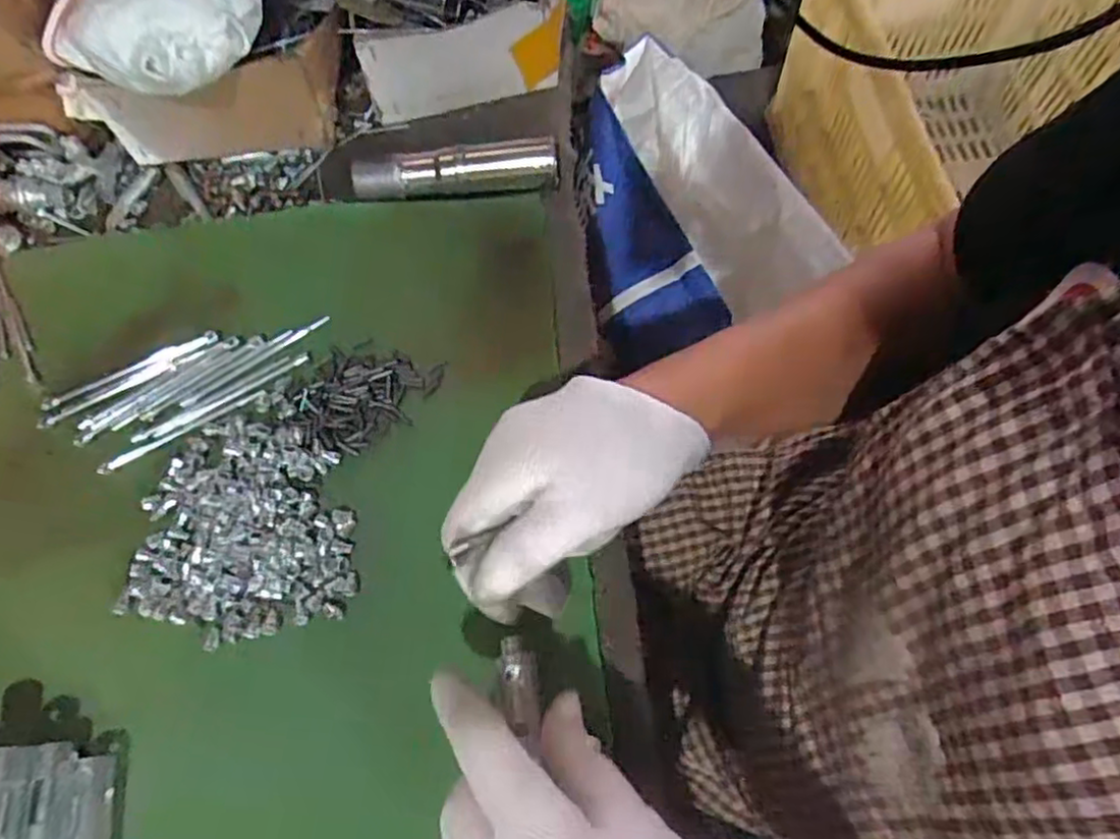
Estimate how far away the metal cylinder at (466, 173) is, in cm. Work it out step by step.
Opposite edges: (350, 178), (558, 162)
Actual size ≈ 12.5 cm
Size in pixels = √((558 - 350)² + (178 - 162)²) = 209 px
Focal length ≈ 690 px
Depth = focal length × actual size / size in pixels = 690 × 12.5 / 209 = 41.3 cm
